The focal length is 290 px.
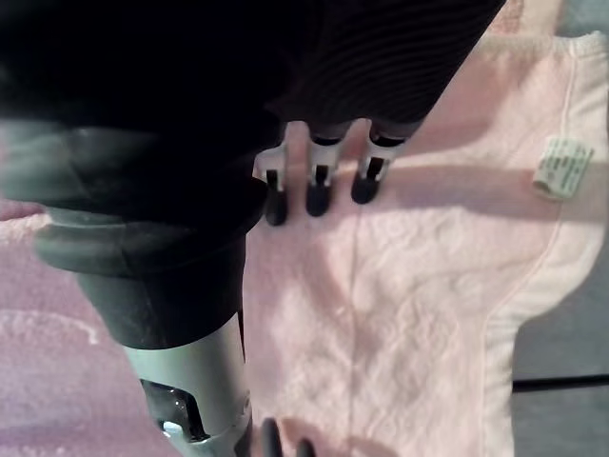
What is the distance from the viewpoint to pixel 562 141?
0.21m

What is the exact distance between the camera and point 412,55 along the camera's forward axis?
0.06 meters

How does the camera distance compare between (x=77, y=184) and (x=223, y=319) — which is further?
(x=223, y=319)

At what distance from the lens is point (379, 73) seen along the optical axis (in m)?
0.07

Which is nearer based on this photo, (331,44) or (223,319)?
(331,44)

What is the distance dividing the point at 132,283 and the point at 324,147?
4.12 inches

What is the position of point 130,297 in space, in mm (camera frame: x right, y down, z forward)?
(-36, 13, 62)

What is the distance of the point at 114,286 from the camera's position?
2.38 inches

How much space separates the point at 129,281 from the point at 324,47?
0.06m

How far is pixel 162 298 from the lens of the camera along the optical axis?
0.06m

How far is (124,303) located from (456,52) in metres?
0.09

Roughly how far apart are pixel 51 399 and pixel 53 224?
21.7 cm

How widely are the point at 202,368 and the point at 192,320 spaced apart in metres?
0.02

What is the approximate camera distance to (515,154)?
0.22 metres

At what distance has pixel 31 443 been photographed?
19.3 cm

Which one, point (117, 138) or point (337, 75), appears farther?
point (337, 75)

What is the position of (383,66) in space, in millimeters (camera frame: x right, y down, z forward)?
(19, -38, 64)

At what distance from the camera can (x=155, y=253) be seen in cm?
5.5

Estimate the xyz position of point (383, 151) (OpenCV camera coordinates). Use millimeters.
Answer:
(43, -43, 143)

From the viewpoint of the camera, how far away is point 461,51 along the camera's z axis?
0.07m

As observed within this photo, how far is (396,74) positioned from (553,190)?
0.23m
